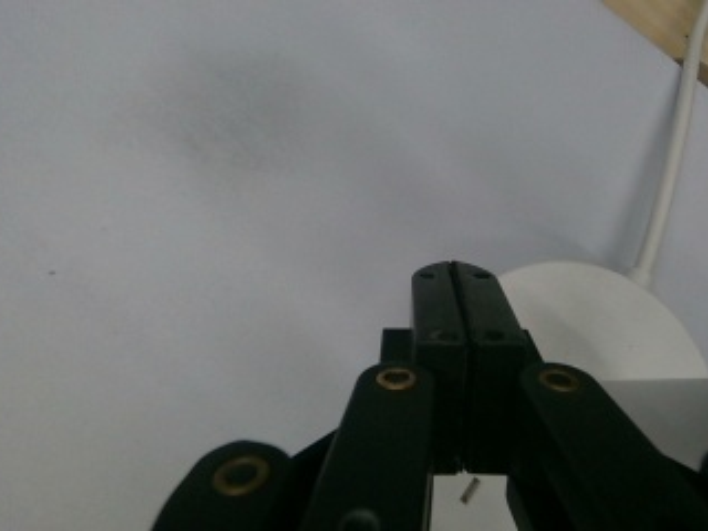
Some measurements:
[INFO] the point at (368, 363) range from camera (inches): 6.8
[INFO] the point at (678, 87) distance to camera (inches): 8.2
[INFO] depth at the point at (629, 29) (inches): 8.5
